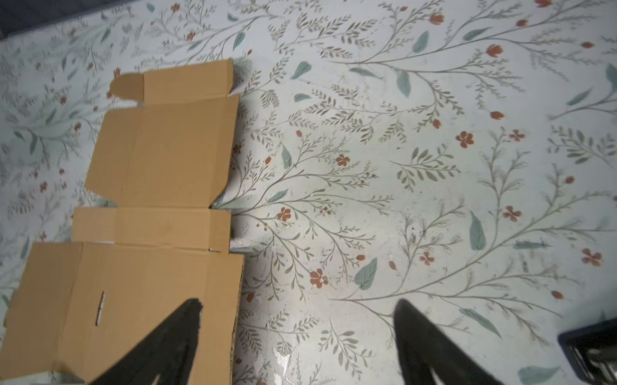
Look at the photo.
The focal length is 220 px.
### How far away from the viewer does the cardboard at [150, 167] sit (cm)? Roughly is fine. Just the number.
32

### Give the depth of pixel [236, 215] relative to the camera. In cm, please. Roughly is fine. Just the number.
27

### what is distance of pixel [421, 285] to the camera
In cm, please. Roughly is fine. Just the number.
21

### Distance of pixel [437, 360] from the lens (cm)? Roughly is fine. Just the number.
7

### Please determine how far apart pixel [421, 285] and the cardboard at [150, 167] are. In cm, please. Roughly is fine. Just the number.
37

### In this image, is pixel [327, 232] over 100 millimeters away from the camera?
Yes.

